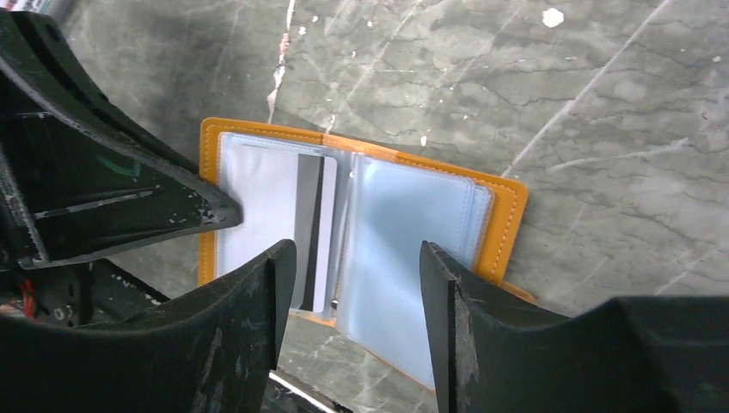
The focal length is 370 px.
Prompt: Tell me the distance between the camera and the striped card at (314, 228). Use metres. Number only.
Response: 0.189

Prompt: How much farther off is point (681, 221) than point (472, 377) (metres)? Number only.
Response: 0.064

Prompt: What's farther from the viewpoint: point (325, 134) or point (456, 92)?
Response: point (325, 134)

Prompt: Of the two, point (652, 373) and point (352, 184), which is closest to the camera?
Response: point (652, 373)

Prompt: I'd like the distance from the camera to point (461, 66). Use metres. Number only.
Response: 0.158

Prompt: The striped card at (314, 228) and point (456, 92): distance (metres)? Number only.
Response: 0.094

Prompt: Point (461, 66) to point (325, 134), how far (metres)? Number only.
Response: 0.072

